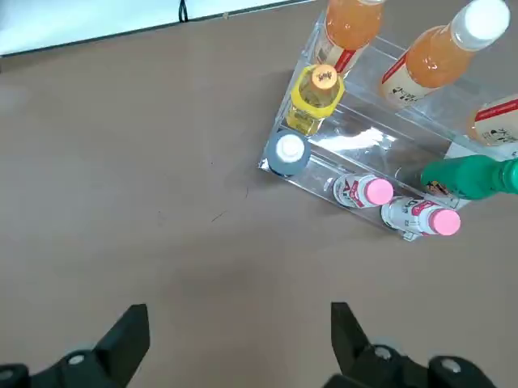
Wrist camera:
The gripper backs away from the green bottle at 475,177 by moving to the left.
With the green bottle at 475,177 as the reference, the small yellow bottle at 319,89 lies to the left in the picture.
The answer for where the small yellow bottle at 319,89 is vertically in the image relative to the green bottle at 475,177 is up.
